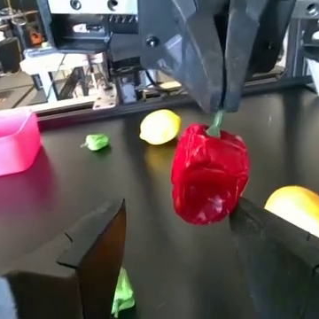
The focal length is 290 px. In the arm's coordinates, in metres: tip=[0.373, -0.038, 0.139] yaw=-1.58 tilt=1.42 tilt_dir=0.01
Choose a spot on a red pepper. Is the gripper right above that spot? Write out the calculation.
Red pepper: pixel (211, 174)
Where the gripper would land: (181, 212)
Offset right in the image ≈ 0.011 m
Offset up in the image ≈ -0.006 m, ignoring height (the point only appears above the landing spot because of the viewpoint)
Image right, in the arm's axes = (cos(yaw), sin(yaw)) = (cos(-1.58), sin(-1.58)) = (-0.009, -1.000)
Image up, in the arm's axes = (-sin(yaw), cos(yaw)) = (1.000, -0.009)
Move = offset right * image right + offset up * image up = 0.011 * (-0.009, -1.000) + (-0.006) * (1.000, -0.009) = (-0.006, -0.011) m
Goal = tip + move = (0.373, -0.038) + (-0.006, -0.011) = (0.367, -0.049) m
Length of the move = sqrt((-0.006)^2 + (-0.011)^2) = 0.013 m
Lined up (within 0.02 m)? 0.013 < 0.02, so yes
